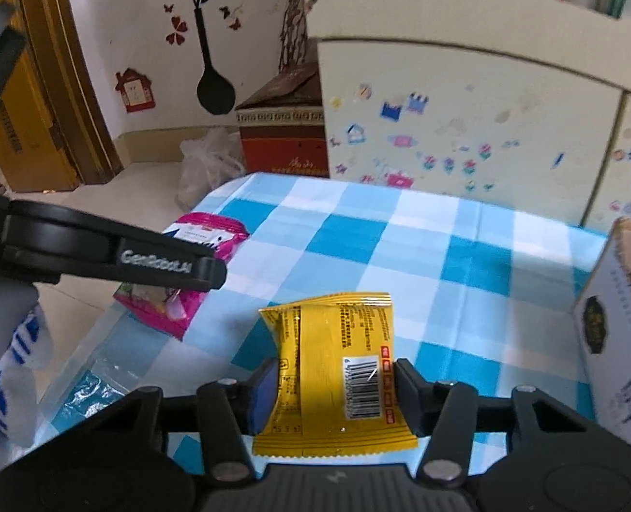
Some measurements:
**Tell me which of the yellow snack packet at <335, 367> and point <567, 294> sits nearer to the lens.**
yellow snack packet at <335, 367>

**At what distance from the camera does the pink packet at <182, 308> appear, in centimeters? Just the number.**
18.5

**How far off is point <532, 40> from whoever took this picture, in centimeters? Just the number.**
20.2

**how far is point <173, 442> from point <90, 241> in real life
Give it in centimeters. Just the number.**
14.6

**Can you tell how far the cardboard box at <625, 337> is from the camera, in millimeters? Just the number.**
138

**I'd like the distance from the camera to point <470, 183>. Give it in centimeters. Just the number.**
31.1

